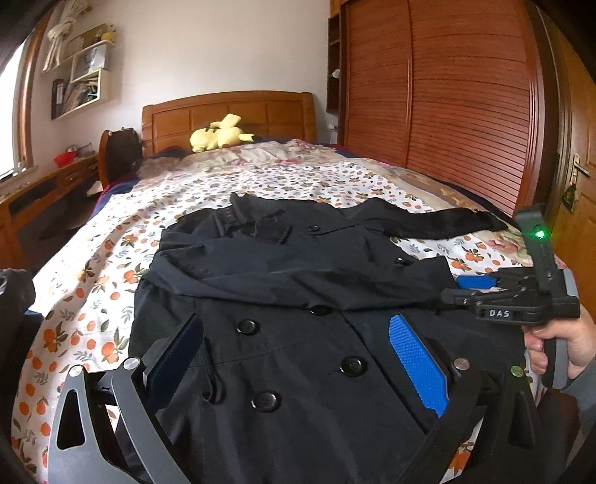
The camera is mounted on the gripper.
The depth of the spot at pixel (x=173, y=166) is 1285 mm.
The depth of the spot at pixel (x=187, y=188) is 818 mm.
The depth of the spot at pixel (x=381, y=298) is 273 mm.
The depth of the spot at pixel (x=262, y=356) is 227 mm.
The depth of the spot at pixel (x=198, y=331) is 99 mm.
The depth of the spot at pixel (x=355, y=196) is 725 mm.
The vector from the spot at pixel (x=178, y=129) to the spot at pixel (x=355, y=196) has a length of 1563 mm.
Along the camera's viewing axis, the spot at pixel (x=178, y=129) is 1468 mm out.
